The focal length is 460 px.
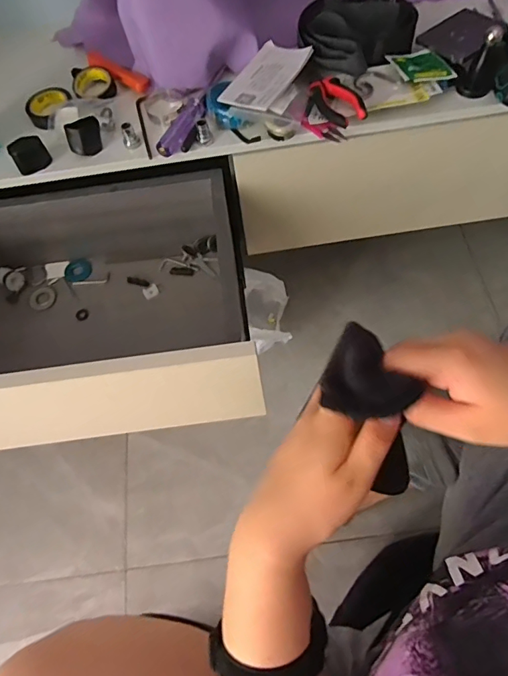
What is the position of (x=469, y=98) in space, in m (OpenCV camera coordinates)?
(0.277, -0.308, 0.587)

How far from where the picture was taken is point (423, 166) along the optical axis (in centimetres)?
74.5

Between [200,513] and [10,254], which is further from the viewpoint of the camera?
[200,513]

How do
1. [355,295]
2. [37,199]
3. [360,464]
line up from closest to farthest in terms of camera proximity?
1. [360,464]
2. [37,199]
3. [355,295]

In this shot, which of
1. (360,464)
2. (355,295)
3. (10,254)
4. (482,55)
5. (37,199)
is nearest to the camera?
(360,464)

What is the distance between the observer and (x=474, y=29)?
60.7cm

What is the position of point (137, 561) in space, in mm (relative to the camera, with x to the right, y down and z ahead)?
(-203, 390, 797)

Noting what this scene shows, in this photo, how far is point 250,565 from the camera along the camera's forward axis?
0.28m

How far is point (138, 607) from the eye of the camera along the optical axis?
0.77m

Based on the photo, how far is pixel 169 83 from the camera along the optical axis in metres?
0.62

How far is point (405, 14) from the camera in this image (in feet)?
2.04

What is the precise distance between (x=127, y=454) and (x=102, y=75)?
0.65 meters

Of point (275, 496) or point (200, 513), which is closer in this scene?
point (275, 496)

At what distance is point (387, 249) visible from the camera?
3.275 ft

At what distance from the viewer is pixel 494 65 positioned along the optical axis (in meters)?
0.57

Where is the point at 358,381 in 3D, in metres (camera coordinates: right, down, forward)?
(0.062, 0.026, 0.272)

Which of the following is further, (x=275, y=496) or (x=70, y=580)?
(x=70, y=580)

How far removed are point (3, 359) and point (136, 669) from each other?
50.4cm

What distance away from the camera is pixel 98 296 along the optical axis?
73.5 centimetres

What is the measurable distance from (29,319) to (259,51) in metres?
0.52

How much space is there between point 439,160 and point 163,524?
786 millimetres

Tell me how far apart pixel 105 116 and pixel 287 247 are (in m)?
0.35

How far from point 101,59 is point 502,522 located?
30.77 inches
